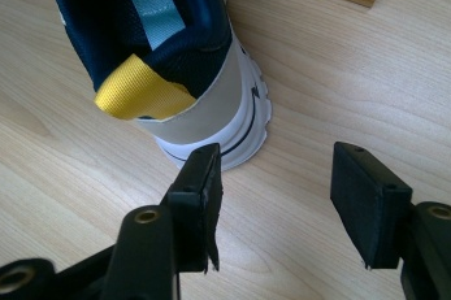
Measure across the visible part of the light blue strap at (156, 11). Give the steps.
Real span ≈ 1.8 cm
Edge pixels: (140, 18), (173, 5)
Apparent span = √((173 - 140)² + (18 - 5)²) = 35 px
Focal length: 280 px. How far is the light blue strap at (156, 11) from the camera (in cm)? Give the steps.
Distance = focal length · real span / apparent span = 280 · 1.8 / 35 = 14.4 cm
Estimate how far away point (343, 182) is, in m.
0.092
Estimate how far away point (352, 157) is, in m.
0.087
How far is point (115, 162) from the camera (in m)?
0.205
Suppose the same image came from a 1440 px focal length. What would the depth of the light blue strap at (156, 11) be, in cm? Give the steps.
Distance = focal length · real span / apparent span = 1440 · 1.8 / 35 = 74.1 cm
